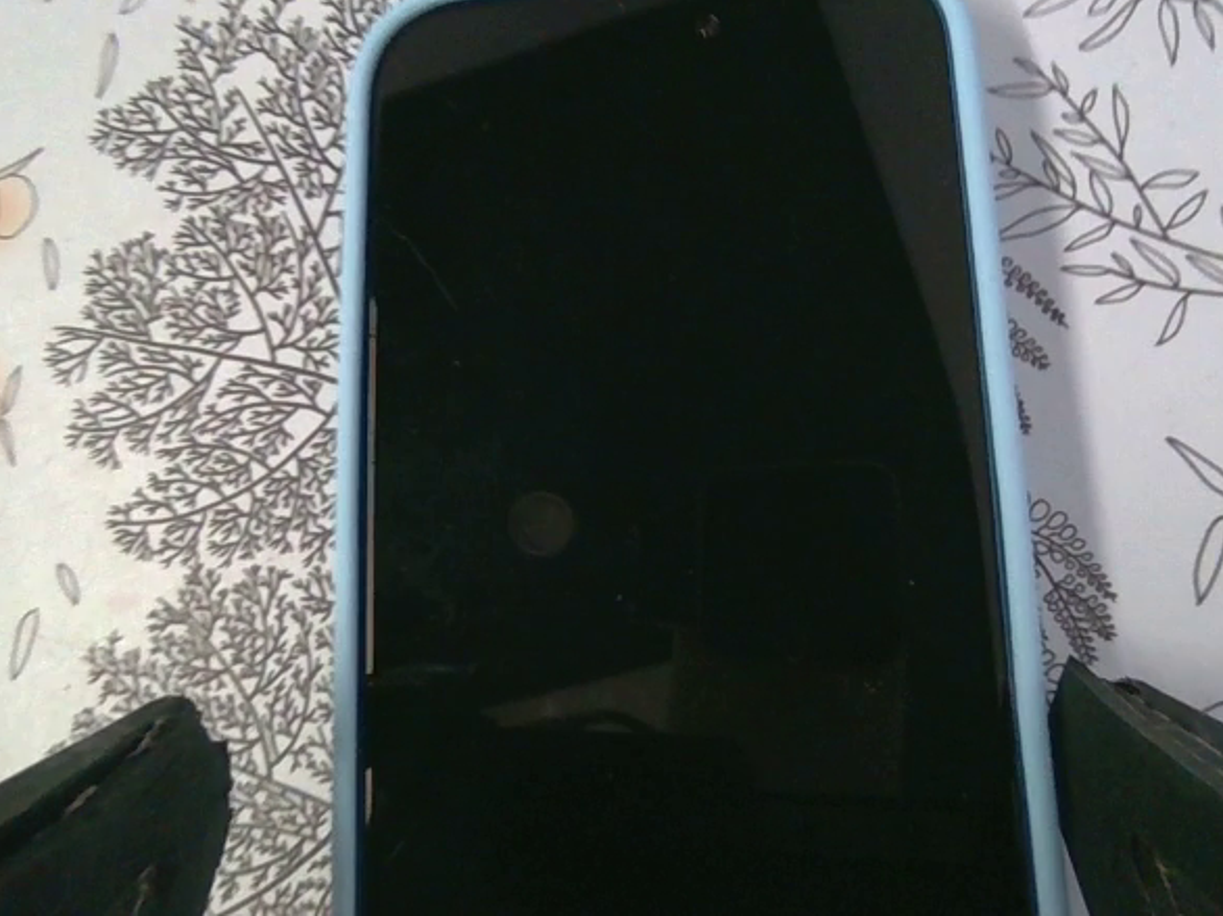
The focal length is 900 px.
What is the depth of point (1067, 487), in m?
0.104
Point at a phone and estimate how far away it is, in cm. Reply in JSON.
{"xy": [675, 437], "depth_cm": 10.2}
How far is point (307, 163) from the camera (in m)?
0.123
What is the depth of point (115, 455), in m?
0.120
